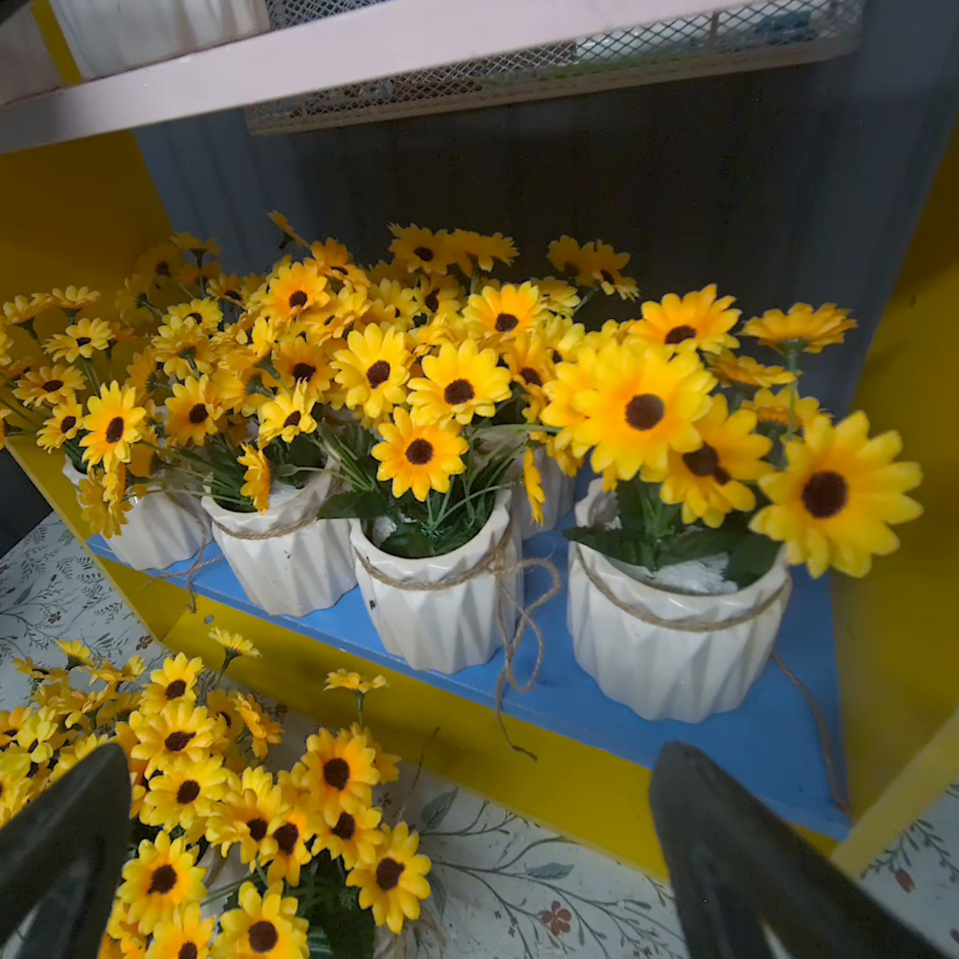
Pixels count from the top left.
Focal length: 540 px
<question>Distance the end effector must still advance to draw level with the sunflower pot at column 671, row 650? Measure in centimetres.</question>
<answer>10.9 cm</answer>
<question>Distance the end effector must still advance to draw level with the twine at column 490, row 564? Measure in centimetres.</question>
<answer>15.5 cm</answer>
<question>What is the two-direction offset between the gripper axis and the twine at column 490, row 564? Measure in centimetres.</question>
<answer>4.1 cm right / 6.9 cm down</answer>
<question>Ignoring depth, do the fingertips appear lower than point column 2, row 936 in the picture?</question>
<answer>no</answer>
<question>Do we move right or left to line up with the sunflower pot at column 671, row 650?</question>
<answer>right</answer>
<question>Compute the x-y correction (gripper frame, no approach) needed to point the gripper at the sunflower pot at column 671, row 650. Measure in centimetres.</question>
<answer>11.2 cm right / 7.6 cm down</answer>
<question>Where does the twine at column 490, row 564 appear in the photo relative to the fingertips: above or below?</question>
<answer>above</answer>
